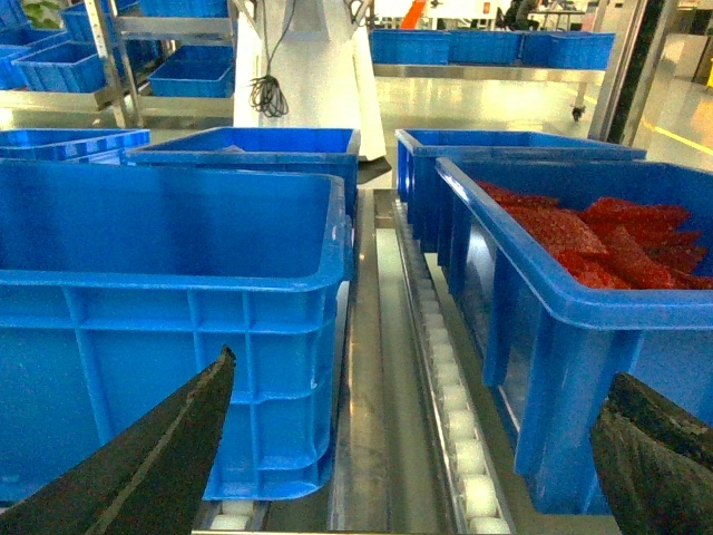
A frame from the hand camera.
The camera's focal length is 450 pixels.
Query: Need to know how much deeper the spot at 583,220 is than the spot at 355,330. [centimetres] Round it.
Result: The difference in camera distance, the spot at 583,220 minus the spot at 355,330, is 11 centimeters.
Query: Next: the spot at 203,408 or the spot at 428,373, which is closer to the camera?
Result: Of the spot at 428,373 and the spot at 203,408, the one nearer the lens is the spot at 203,408.
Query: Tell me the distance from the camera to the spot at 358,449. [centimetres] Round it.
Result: The distance from the camera to the spot at 358,449 is 32 centimeters.
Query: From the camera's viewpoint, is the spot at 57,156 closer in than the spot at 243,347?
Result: Nope
